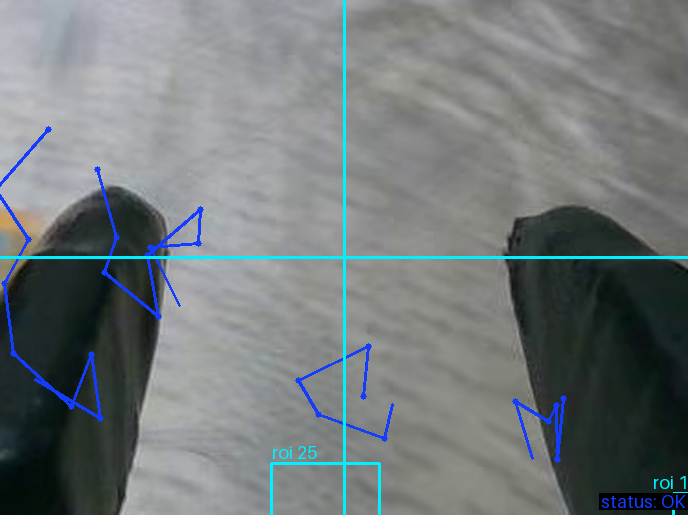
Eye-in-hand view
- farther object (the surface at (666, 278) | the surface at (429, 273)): surface at (429, 273)
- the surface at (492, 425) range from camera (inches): 12.7
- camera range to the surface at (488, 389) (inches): 13.2
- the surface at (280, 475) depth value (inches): 11.5
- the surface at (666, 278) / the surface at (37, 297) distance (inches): 2.4
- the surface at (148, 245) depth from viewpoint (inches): 3.5
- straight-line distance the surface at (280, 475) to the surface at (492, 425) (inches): 3.6
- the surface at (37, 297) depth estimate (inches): 2.7
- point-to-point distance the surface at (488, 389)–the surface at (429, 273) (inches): 2.6
